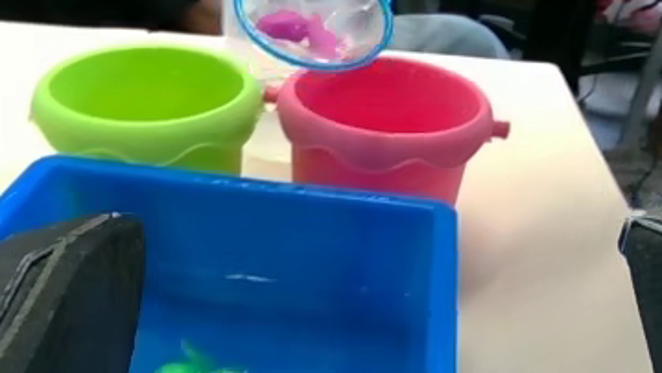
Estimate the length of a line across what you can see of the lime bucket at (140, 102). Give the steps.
Actual size ≈ 11.3 cm
Opposite edges: (37, 90), (257, 117)
Size in the image = √((257 - 37)² + (117 - 90)²) = 222 px
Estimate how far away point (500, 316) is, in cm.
36.9
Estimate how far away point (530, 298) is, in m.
0.39
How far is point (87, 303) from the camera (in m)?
0.07
